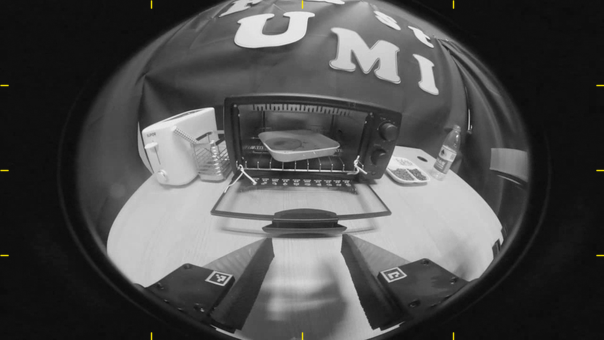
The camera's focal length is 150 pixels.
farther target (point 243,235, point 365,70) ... Point 365,70
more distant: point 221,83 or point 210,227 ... Point 221,83
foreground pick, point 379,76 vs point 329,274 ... Point 329,274
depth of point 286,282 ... 0.144 m
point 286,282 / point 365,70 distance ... 0.774 m
